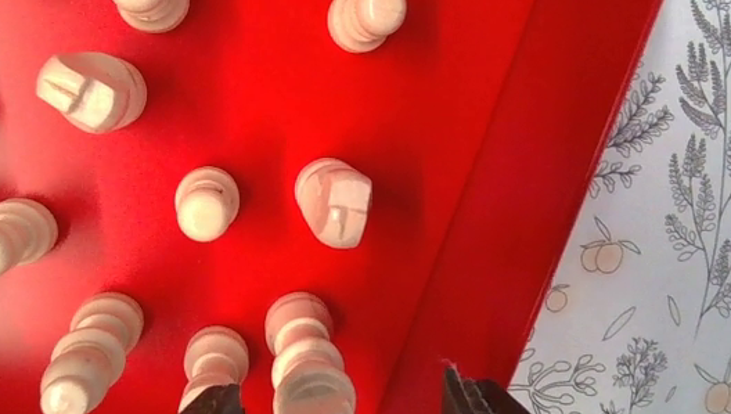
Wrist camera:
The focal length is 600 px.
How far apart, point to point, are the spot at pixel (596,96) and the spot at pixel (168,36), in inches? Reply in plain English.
The real-world distance between the spot at pixel (596,96) and the spot at pixel (168,36) is approximately 3.8 inches.
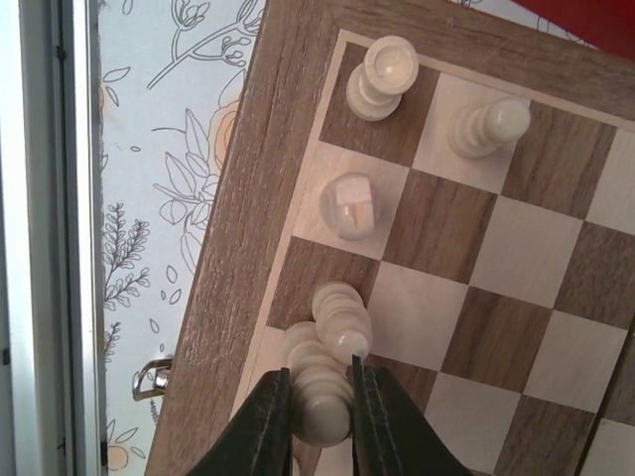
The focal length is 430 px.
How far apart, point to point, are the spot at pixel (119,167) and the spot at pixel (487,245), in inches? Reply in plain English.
The real-world distance between the spot at pixel (119,167) and the spot at pixel (487,245) is approximately 5.2 inches.
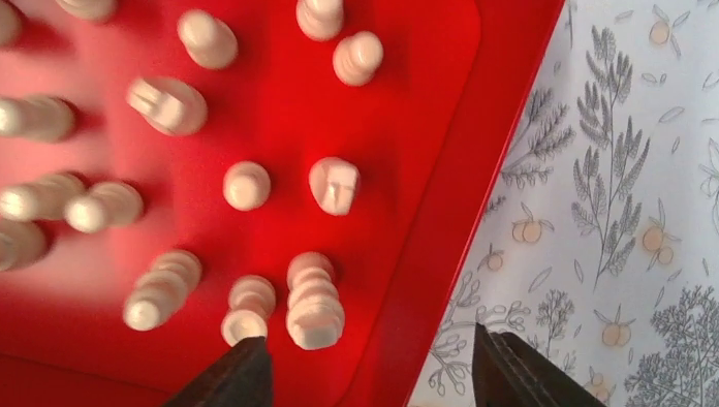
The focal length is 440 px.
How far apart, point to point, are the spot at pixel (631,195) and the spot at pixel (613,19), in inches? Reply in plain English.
The real-world distance between the spot at pixel (631,195) and the spot at pixel (613,19) is approximately 2.9 inches.
